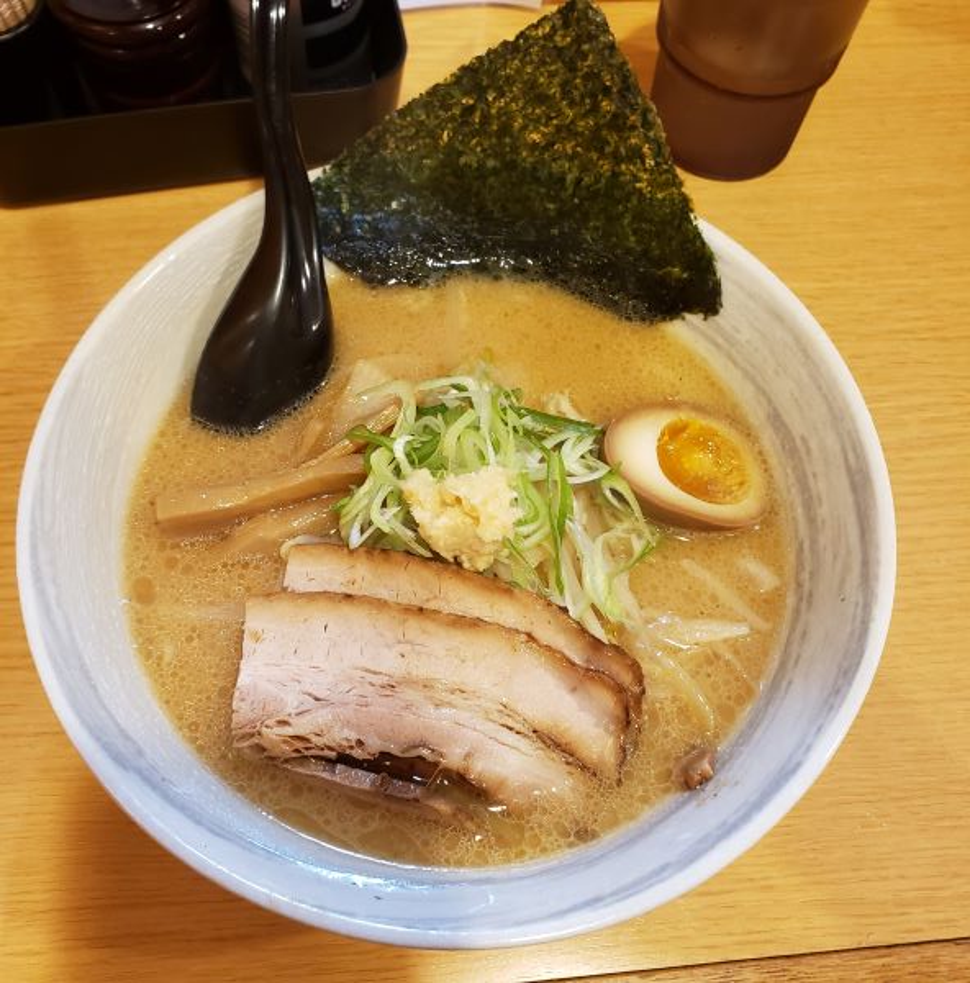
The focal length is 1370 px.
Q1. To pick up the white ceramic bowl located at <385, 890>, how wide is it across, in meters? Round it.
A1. Somewhere near 0.20 m.

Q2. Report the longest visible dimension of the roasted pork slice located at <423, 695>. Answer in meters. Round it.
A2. Approximately 0.09 m.

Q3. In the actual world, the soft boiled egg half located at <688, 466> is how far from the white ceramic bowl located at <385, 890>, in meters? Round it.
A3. That's roughly 0.14 m.

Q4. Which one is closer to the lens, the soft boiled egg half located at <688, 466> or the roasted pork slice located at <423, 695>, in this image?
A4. Should be the roasted pork slice.

